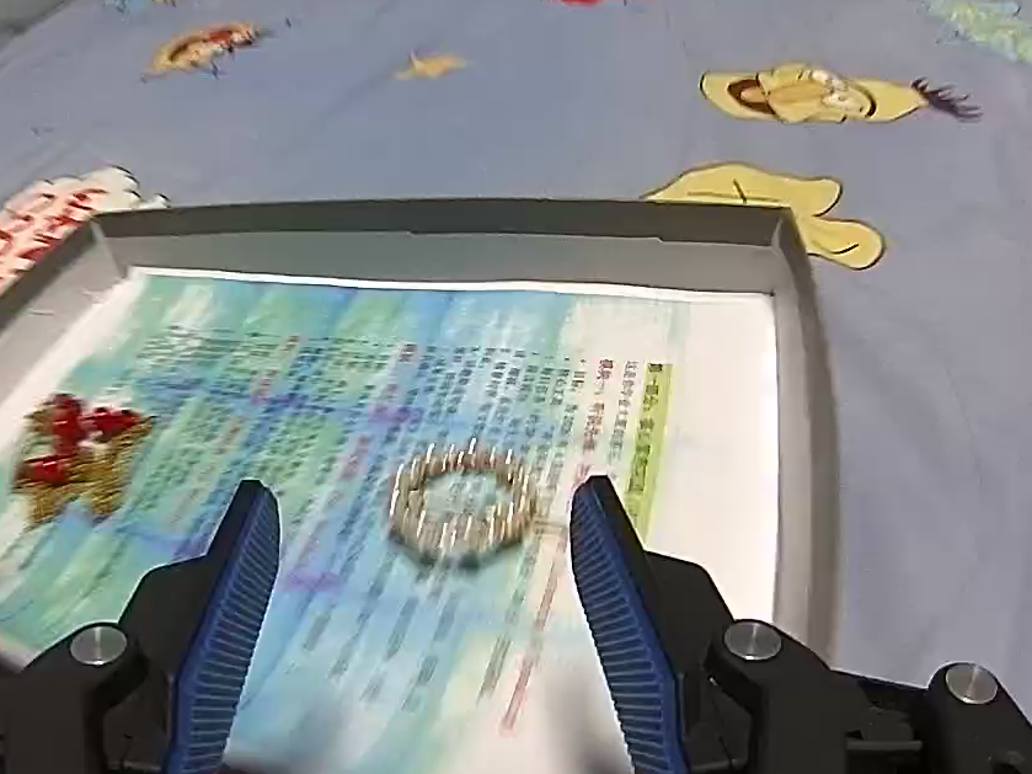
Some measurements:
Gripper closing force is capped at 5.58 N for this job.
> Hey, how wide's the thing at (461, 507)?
4cm
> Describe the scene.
An open gripper with blue ribbed pads is over a shallow grey tray lined with a colourful printed sheet. A beaded-looking ring lies on the sheet, with a red and gold item off to the left. The tray sits on a blue-grey cloth with cartoon prints.
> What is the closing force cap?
5.58 N
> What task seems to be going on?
The gripper seems to be lining up to pick up a ring-shaped, beaded-looking item.
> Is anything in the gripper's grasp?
No, the jaws are open and don't appear to be holding anything.
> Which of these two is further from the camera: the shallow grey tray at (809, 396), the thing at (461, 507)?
The thing at (461, 507)
